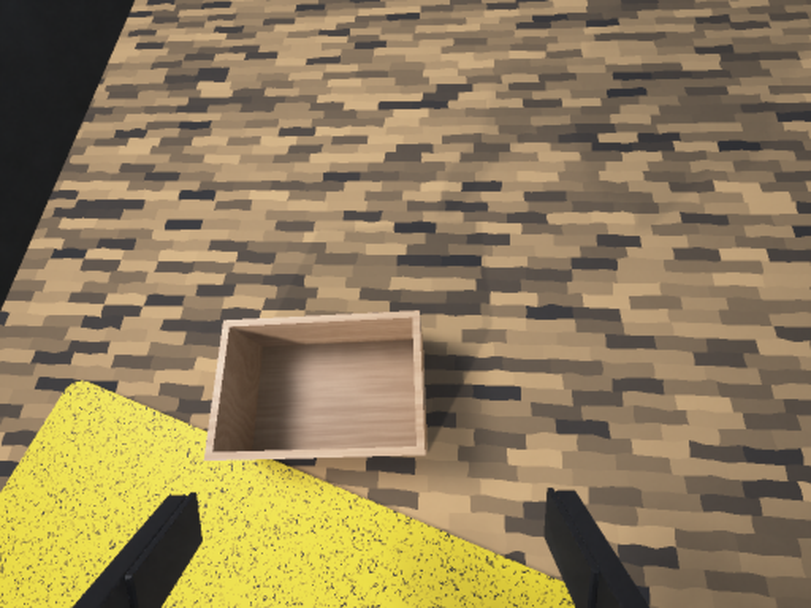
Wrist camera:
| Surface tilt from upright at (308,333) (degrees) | 0 |
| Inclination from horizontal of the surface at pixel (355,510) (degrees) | 0 |
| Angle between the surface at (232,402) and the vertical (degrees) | 0 |
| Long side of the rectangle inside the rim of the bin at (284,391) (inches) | 3.7 |
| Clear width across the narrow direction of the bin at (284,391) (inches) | 2.4 |
